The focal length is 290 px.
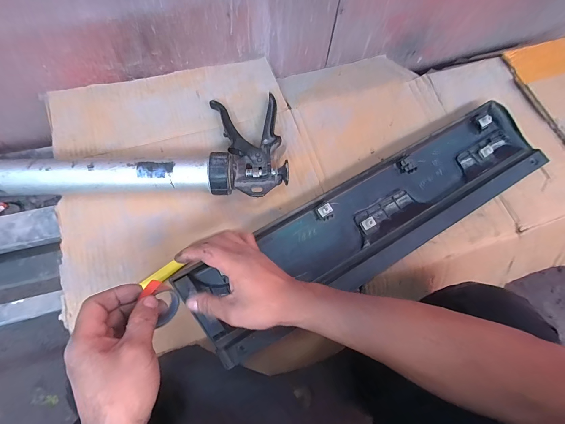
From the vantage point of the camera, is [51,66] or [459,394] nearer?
[459,394]

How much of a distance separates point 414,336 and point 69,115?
0.609m

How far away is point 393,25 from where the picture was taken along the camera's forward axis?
0.603m

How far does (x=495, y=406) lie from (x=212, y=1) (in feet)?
1.972

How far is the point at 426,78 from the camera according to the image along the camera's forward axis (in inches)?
21.81

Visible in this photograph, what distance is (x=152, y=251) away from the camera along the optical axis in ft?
1.426

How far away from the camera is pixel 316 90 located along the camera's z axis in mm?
560

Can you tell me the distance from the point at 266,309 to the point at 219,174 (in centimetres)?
20.4

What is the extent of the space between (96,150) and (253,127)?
26.4cm

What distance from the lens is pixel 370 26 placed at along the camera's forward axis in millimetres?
585

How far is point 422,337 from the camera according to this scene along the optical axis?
0.265 meters

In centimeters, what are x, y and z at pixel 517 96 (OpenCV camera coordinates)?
(47.0, -23.0, 57.8)

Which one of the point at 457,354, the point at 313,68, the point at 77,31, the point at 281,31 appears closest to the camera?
the point at 457,354

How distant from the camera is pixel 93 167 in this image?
1.355 ft

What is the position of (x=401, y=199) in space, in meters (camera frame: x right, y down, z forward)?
(0.192, -0.020, 0.467)

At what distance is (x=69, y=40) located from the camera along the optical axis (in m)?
0.452

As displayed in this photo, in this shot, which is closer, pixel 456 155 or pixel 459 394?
pixel 459 394

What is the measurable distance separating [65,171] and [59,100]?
18.3cm

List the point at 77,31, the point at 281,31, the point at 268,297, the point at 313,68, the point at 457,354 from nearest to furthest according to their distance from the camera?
the point at 457,354 < the point at 268,297 < the point at 77,31 < the point at 281,31 < the point at 313,68

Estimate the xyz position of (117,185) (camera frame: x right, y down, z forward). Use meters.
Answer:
(-0.238, -0.038, 0.416)

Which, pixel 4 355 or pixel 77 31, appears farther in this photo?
pixel 4 355

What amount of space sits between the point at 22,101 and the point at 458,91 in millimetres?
803

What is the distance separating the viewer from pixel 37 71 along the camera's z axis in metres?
0.482
